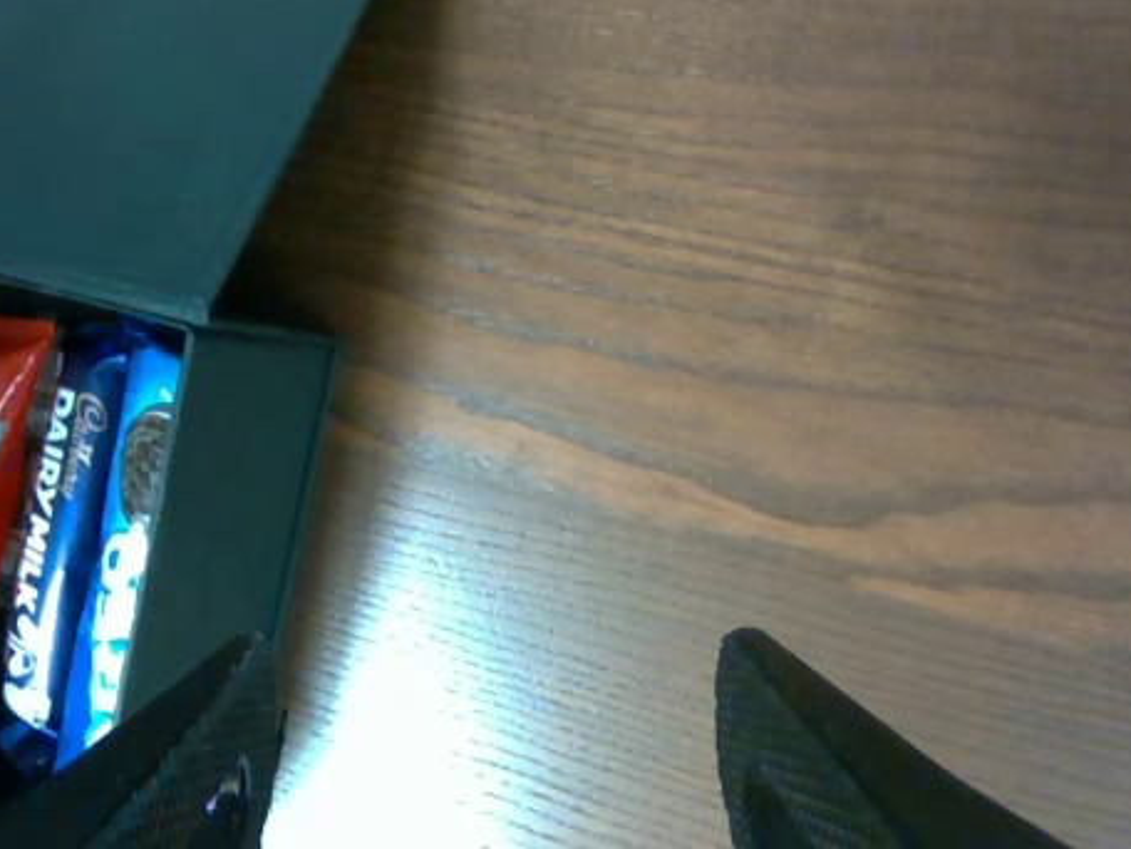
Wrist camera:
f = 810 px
- What would a ruler say the blue packet at (x=60, y=525) is, lengthwise?
- 13.3 cm
